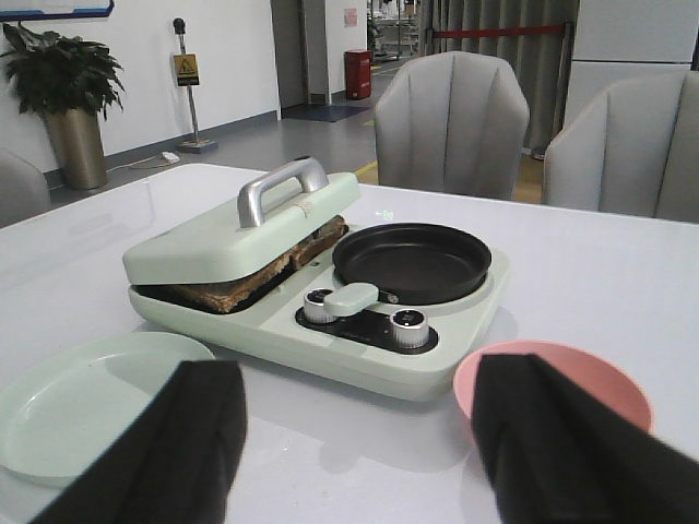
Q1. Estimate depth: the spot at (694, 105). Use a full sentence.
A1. From the viewpoint of this photo, the spot at (694, 105) is 115.3 cm away.

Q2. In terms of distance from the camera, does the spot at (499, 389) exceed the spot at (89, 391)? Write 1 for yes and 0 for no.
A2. 0

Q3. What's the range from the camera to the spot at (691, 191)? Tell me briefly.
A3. The depth at the spot at (691, 191) is 115.6 cm.

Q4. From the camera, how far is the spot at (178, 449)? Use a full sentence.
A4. Along the camera's viewing axis, the spot at (178, 449) is 7.9 cm out.

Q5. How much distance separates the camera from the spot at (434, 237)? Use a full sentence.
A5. Relative to the camera, the spot at (434, 237) sits at a depth of 61.3 cm.

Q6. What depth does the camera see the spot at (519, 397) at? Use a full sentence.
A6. From the lens, the spot at (519, 397) is about 9.0 cm away.

